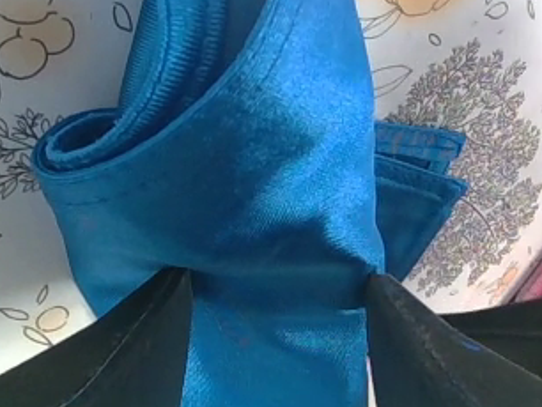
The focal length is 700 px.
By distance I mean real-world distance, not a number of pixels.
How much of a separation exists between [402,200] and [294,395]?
64mm

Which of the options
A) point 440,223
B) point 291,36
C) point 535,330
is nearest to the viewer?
point 291,36

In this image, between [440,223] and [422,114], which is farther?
[440,223]

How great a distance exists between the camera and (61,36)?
0.11 m

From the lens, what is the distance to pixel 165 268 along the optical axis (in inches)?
5.48

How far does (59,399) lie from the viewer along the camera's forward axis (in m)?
0.08

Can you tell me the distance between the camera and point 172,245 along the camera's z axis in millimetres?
131

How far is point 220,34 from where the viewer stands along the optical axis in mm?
115

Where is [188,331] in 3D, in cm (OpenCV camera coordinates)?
(-1.7, 2.6, 14.3)

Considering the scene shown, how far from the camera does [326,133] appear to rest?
12.5cm

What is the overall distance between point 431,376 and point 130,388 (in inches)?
1.56

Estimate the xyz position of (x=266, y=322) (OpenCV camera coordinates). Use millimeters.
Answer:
(-1, 26, 153)

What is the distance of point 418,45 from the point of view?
0.17 meters

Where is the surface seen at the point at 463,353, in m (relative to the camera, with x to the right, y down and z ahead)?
(0.027, 0.021, 0.096)

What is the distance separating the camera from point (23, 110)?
0.12m

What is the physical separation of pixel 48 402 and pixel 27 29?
59 mm

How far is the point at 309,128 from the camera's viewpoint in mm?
122

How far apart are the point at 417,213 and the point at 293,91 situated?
0.10 meters

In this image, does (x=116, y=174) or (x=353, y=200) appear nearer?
(x=116, y=174)

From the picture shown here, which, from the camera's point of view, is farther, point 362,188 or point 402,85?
point 402,85

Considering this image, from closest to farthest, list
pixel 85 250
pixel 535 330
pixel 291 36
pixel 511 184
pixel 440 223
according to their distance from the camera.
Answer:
1. pixel 291 36
2. pixel 85 250
3. pixel 535 330
4. pixel 440 223
5. pixel 511 184

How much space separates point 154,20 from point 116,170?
26 millimetres

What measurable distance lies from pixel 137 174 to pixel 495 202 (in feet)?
0.54
